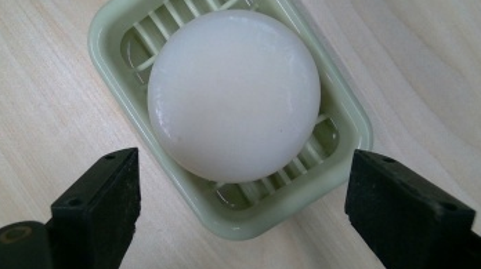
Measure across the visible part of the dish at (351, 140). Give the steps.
Actual span ≈ 8.6 cm
Edges: (145, 142), (317, 32)
Apparent span = √((317 - 145)² + (142 - 32)²) = 204 px
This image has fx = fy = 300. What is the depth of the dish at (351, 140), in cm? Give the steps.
Distance from the camera = focal length × actual span / apparent span = 300 × 8.6 / 204 = 12.6 cm
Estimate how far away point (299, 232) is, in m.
0.163
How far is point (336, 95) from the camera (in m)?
0.127
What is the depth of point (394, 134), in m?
0.154
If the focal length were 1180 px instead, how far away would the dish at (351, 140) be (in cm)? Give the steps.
Distance from the camera = focal length × actual span / apparent span = 1180 × 8.6 / 204 = 49.7 cm
